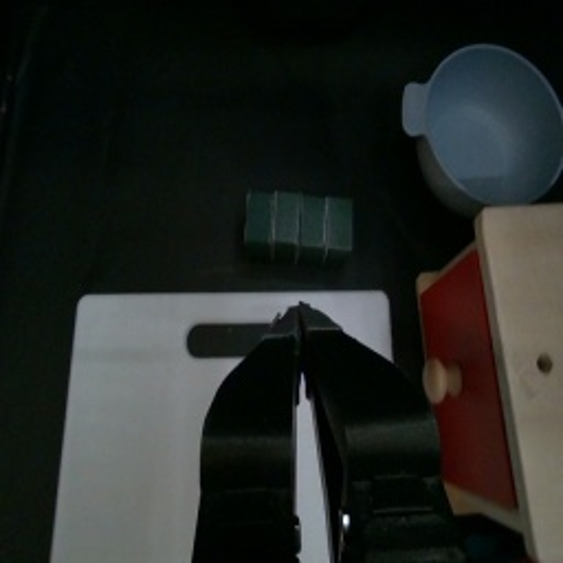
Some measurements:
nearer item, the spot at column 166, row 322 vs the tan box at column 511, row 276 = tan box at column 511, row 276
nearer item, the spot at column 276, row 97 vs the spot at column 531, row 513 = spot at column 531, row 513
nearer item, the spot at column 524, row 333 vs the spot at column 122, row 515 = spot at column 524, row 333
